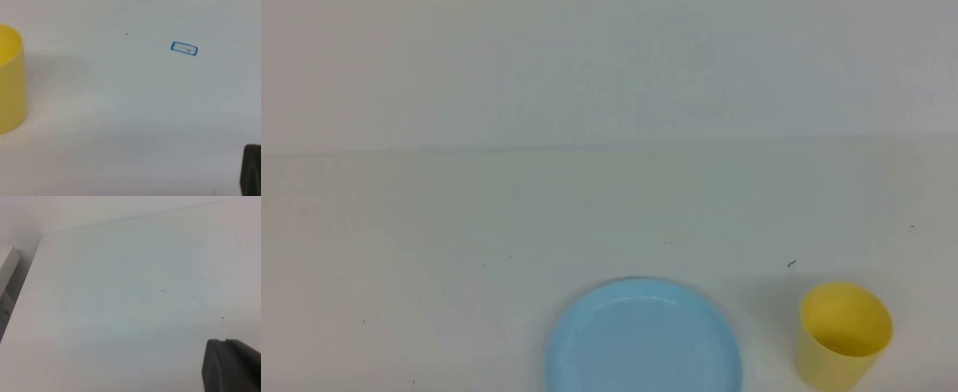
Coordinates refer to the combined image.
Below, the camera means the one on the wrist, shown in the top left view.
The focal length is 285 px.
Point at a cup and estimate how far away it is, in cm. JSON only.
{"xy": [10, 79], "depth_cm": 24.4}
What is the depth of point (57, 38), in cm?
40.5
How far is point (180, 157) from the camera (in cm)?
28.7
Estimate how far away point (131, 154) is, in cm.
28.2
